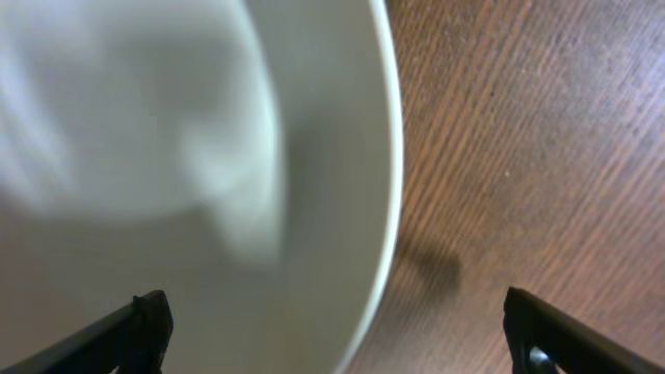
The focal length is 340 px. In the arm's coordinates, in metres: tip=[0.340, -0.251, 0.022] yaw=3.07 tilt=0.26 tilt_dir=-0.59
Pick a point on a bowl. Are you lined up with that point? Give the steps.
Bowl: pixel (202, 115)
Going straight down, the gripper lands at: (328, 309)
Offset right in the image ≈ -0.054 m
Offset up in the image ≈ 0.049 m
Image right, in the arm's axes = (cos(yaw), sin(yaw)) = (cos(3.07), sin(3.07)) = (-0.997, 0.072)
Image up, in the arm's axes = (-sin(yaw), cos(yaw)) = (-0.072, -0.997)
Move = offset right · image right + offset up · image up = -0.054 · (-0.997, 0.072) + 0.049 · (-0.072, -0.997) = (0.050, -0.053) m
Target = tip + move = (0.340, -0.251) + (0.050, -0.053) = (0.390, -0.304) m
Length of the move = √(0.050² + (-0.053)²) = 0.073 m
Lined up (within 0.02 m)? 0.073 ≥ 0.02, so no
